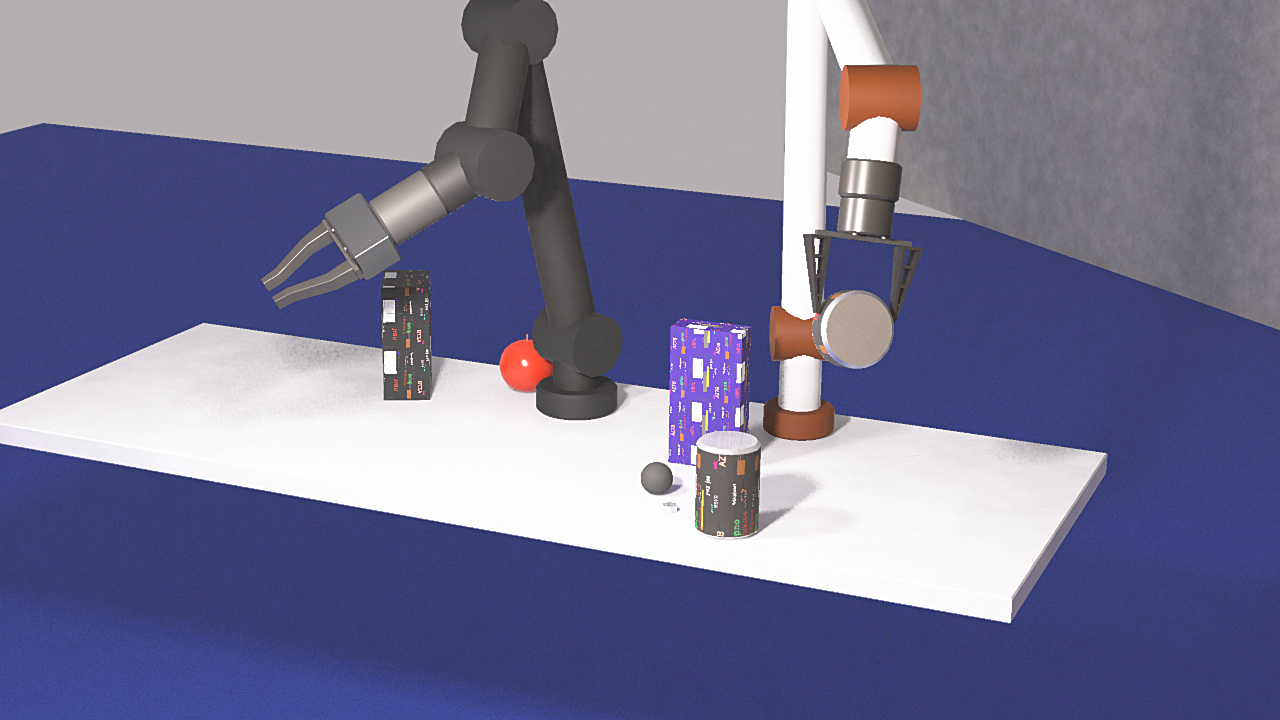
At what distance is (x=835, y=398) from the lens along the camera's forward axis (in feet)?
17.064

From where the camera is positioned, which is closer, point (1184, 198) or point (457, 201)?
point (457, 201)

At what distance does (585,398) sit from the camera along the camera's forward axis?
2781 mm

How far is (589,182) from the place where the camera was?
7600mm

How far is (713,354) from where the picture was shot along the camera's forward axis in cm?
257.5

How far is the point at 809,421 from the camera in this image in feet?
8.905

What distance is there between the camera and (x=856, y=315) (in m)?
2.252

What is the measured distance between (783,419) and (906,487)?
224 mm

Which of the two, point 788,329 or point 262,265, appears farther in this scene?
point 262,265

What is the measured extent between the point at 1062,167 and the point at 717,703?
3482mm

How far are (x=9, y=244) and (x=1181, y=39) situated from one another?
365.1cm

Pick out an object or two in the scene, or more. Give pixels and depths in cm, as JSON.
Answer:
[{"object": "box", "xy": [406, 335], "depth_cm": 283.6}]

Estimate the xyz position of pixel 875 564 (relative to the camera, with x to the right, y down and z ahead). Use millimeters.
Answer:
(263, 228, 2327)

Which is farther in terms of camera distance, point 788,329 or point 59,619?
point 59,619

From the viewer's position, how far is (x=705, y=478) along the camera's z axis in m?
2.375

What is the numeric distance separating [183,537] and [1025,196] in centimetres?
346.8

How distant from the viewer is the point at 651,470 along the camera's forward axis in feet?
8.232

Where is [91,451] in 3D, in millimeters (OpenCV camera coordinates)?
(-710, 118, 2698)
